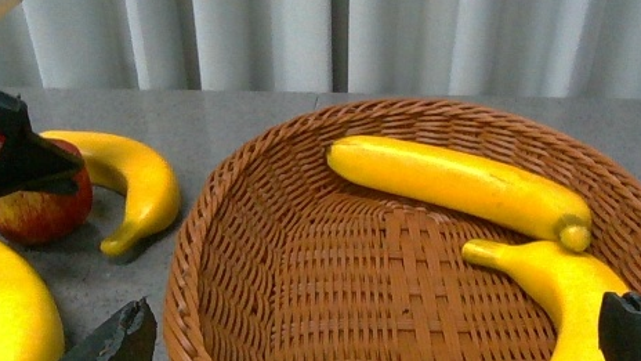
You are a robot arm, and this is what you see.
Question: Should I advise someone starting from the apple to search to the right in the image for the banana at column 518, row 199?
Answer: yes

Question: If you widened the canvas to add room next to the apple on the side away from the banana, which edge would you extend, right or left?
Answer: left

